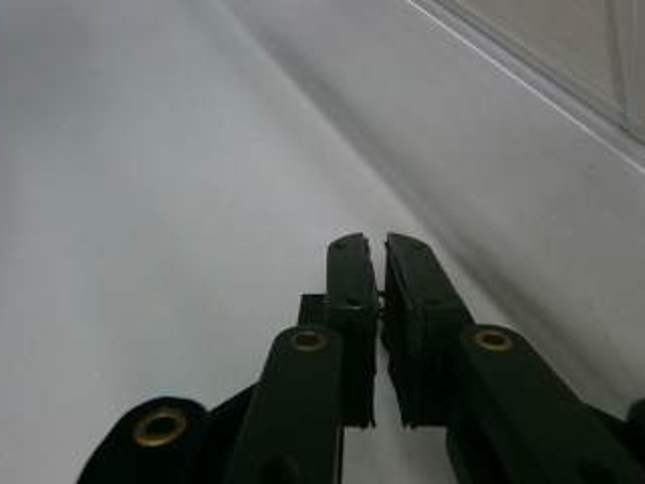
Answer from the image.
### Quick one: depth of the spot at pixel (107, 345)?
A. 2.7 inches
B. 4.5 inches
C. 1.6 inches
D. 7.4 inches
B. 4.5 inches

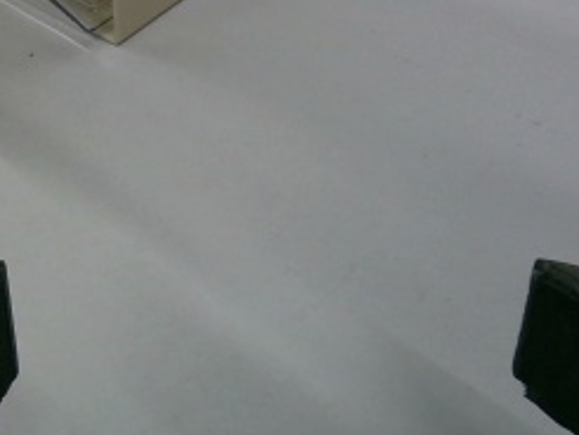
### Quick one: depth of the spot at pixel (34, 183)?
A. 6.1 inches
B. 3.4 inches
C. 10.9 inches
A. 6.1 inches

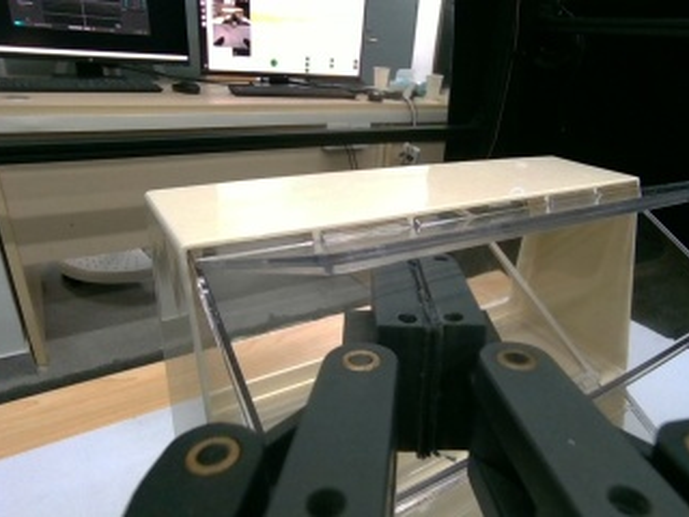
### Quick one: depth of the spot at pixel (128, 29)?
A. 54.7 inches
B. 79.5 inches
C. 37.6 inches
A. 54.7 inches

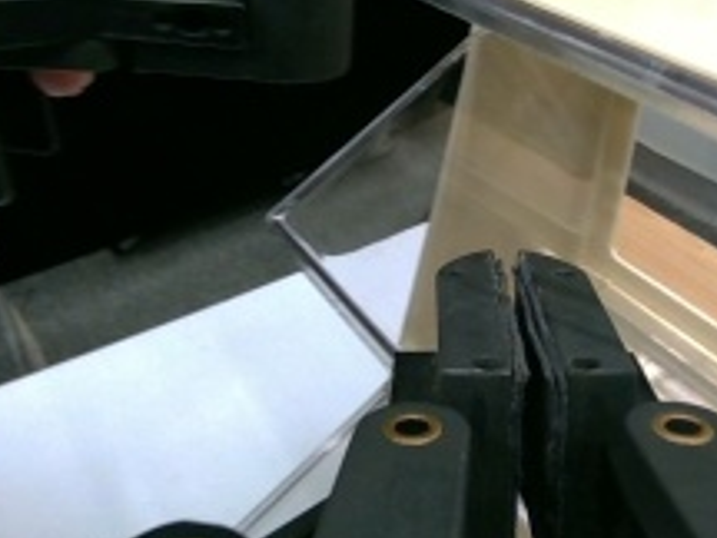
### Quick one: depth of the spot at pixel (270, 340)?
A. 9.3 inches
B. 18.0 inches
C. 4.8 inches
B. 18.0 inches

